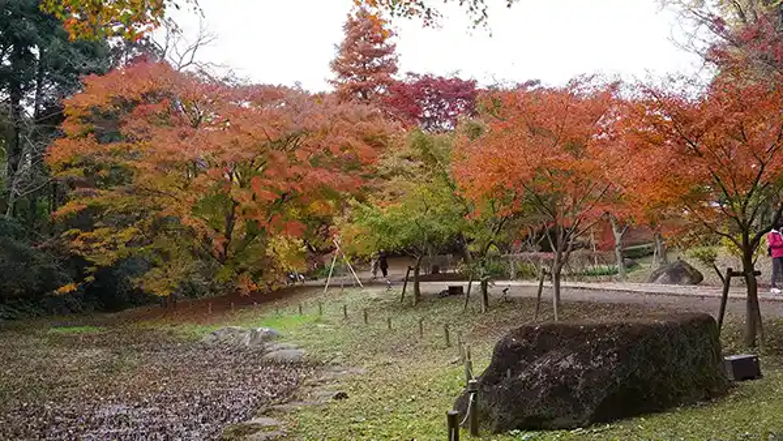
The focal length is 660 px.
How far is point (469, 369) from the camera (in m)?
6.801
